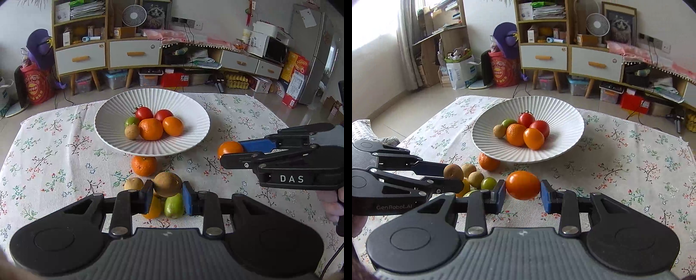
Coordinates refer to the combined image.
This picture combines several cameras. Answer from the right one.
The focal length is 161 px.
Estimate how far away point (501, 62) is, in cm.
125.0
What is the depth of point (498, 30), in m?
1.042
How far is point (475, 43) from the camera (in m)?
1.453
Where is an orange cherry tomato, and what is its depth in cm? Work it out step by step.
Location: (522, 184)
Opposite edges: (522, 170), (522, 200)
Size in the image = 200 - 170 = 30 px
Physical size: about 2.6 cm
Depth = focal length * physical size / size in the image = 161 * 2.6 / 30 = 14.0 cm
